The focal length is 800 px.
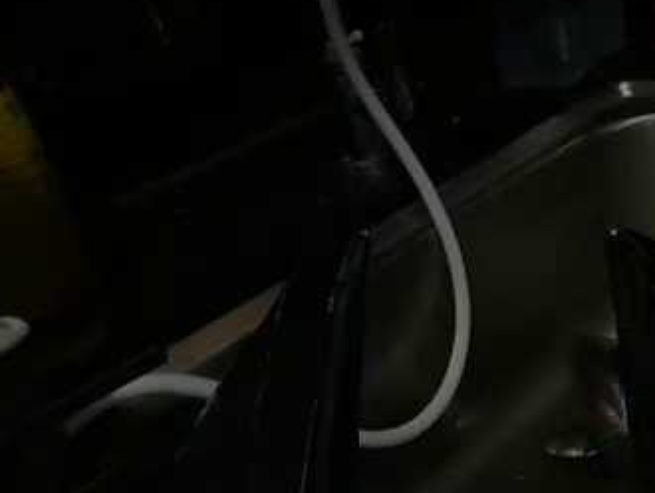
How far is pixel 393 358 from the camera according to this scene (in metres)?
0.59

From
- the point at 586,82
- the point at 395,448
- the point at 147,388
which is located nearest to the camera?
the point at 147,388

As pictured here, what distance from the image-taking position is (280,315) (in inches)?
3.44

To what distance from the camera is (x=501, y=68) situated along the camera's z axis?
2.376 ft

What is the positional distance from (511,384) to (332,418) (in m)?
0.60

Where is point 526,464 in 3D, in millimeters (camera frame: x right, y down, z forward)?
(153, 167, 611)

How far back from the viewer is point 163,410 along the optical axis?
1.518 ft

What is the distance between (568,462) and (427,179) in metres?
0.24

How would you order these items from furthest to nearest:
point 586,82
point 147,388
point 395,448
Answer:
point 586,82 > point 395,448 > point 147,388

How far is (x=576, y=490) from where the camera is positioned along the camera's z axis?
0.58m

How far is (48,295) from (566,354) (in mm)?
417

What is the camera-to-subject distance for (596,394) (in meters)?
0.65

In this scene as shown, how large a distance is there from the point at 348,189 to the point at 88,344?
0.709 ft

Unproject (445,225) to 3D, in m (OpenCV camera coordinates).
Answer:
(0.087, -0.015, 0.583)

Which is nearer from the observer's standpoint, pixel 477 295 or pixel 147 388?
pixel 147 388

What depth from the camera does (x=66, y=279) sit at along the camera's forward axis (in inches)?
19.98

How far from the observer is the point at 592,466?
592 millimetres

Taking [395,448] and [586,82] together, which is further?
[586,82]

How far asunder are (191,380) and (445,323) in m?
0.22

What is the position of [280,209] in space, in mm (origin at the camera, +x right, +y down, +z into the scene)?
(-34, -28, 606)

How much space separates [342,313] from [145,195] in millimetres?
505

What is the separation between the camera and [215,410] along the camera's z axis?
0.08 metres
